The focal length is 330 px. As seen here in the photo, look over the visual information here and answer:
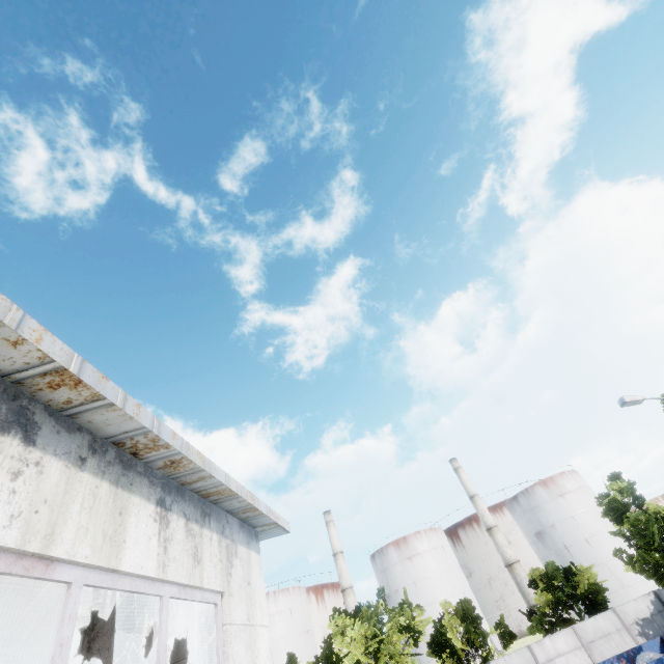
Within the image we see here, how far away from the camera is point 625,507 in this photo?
24688 millimetres

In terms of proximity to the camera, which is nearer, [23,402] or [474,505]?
[23,402]

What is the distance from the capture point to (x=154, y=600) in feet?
17.1

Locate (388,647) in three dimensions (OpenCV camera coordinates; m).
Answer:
(4.12, 23.05, 24.22)

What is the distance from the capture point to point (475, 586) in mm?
77438

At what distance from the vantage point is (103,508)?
9.00 ft

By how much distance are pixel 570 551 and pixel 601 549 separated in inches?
148

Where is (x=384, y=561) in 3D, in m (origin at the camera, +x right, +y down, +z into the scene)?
(8.07, 35.41, 51.16)

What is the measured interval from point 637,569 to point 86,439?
33730 mm

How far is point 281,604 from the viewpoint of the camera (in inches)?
1976

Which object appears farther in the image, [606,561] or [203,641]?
[606,561]

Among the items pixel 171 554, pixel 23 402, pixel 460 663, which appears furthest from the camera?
pixel 460 663

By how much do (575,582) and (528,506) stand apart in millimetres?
32302

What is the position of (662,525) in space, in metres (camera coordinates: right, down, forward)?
(23.22, 13.60, 23.33)

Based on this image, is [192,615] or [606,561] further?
[606,561]

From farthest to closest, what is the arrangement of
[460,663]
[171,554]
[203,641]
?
[460,663] > [203,641] > [171,554]

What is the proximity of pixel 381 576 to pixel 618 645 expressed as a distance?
37479mm

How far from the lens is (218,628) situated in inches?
148

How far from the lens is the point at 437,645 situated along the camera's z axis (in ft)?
73.4

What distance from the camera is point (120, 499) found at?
2967mm

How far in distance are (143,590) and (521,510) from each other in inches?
2580

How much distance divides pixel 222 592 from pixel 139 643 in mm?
2223

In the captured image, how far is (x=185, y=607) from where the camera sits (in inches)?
200
